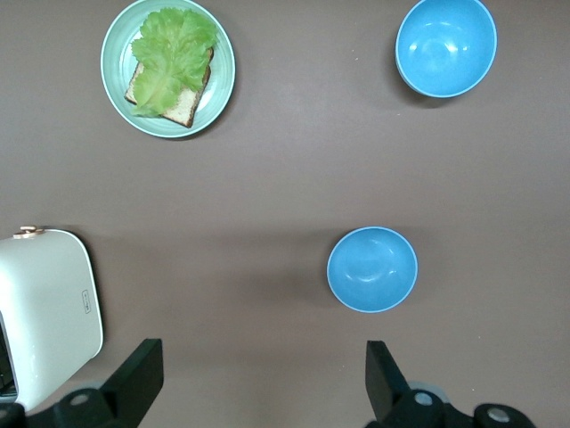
Given the spot at (403,309) and the spot at (166,54), the farther one from the lens is the spot at (403,309).
The real-world distance between the spot at (151,207) and the spot at (298,77) is approximately 31.0 cm.
The spot at (151,207) has a depth from the camera of 55.9 cm.
Between the spot at (553,230) and the spot at (403,309), the distance is 26.7 cm.
The range from the camera to the spot at (553,230) is 54.5 cm.
